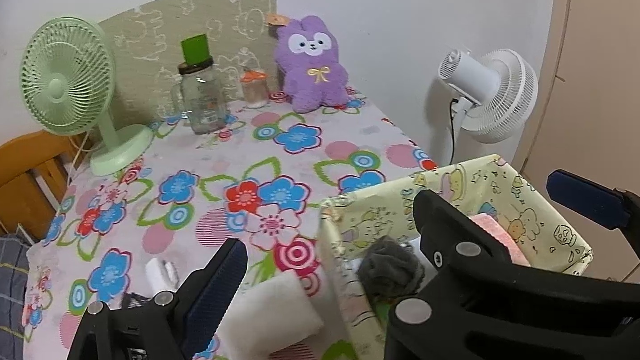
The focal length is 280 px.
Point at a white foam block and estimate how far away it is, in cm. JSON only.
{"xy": [271, 318], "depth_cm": 20.1}
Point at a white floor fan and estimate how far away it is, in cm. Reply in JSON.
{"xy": [494, 94], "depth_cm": 64.4}
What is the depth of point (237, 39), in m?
0.532
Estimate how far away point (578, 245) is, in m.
0.167
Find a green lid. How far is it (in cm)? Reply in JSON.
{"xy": [196, 50], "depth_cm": 40.1}
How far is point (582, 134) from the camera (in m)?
0.787
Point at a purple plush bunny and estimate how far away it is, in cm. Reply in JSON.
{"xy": [313, 63], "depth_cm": 51.5}
